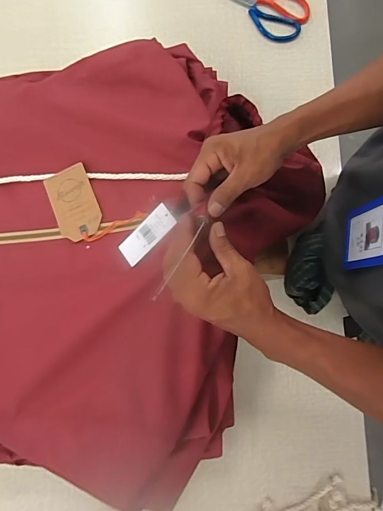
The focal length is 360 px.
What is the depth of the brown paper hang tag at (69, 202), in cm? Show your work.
Edge pixels: (61, 171), (87, 240)
Physical size: about 9.7 cm
Apparent size = sqrt((87 - 61)^2 + (240 - 171)^2) = 74 px
Distance = focal length * physical size / apparent size = 360 * 9.7 / 74 = 47.2 cm
